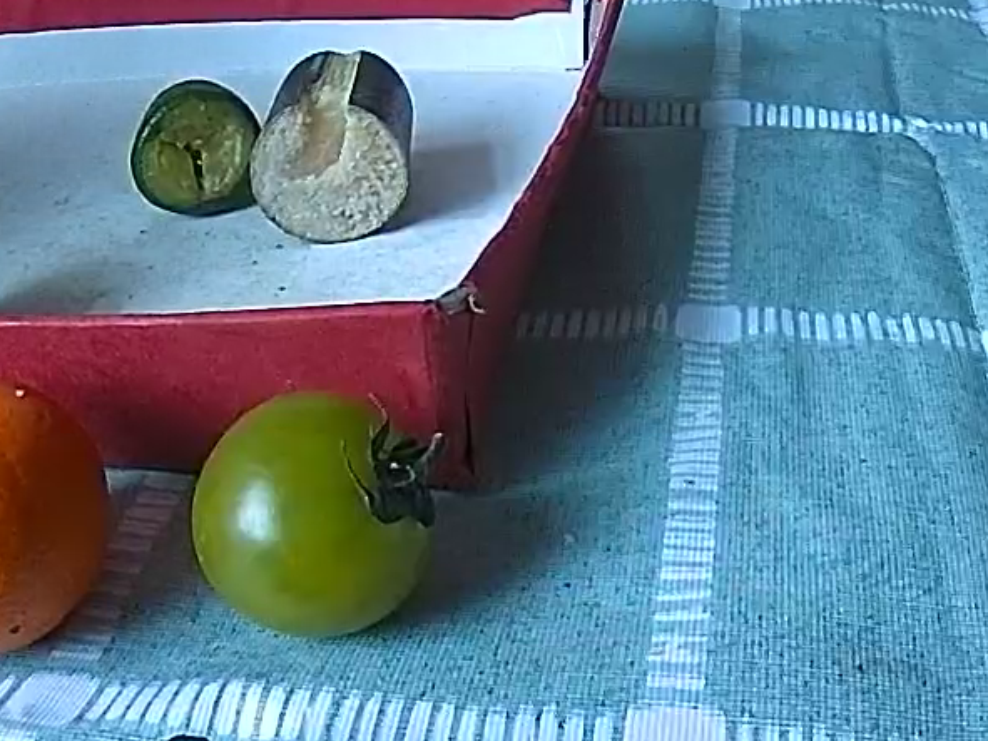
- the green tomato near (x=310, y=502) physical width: 3.3 centimetres
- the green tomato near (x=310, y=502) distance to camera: 16.2 centimetres
